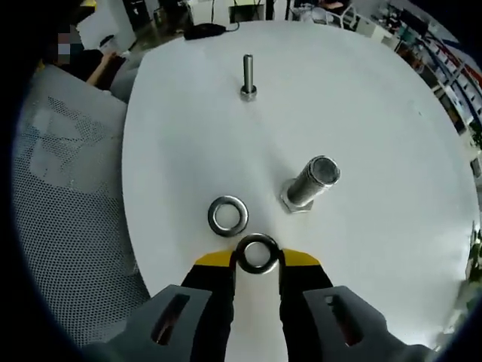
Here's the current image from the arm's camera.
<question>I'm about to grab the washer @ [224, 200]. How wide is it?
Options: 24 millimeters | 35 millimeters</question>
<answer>35 millimeters</answer>
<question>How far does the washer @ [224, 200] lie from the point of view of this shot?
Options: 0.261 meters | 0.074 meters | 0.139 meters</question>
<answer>0.139 meters</answer>
